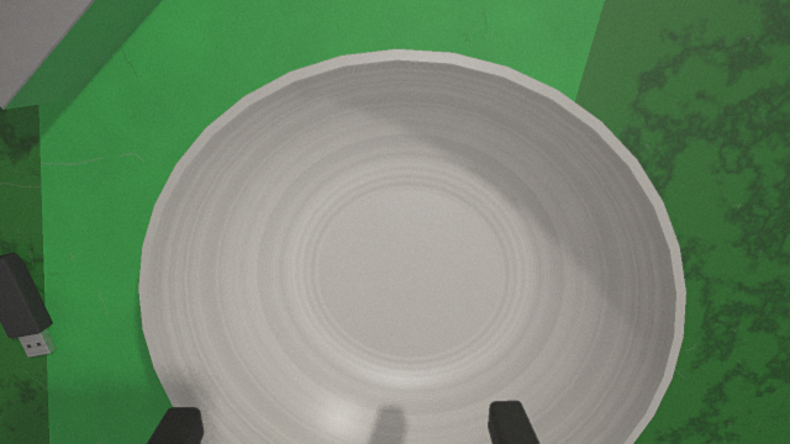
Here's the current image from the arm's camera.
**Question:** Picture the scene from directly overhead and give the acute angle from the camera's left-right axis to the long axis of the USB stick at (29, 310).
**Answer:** Roughly 77 degrees.

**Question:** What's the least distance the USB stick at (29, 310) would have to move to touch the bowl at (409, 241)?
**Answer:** Roughly 88 millimetres.

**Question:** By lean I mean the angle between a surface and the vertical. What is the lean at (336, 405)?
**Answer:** Roughly 50 degrees.

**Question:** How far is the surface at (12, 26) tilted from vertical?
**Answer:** Roughly 90 degrees.

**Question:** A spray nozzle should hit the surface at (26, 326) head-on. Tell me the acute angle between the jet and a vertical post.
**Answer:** Roughly 1 degree.

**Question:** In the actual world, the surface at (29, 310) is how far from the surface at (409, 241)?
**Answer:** Roughly 176 millimetres.

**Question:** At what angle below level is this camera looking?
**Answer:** Roughly 71 degrees.

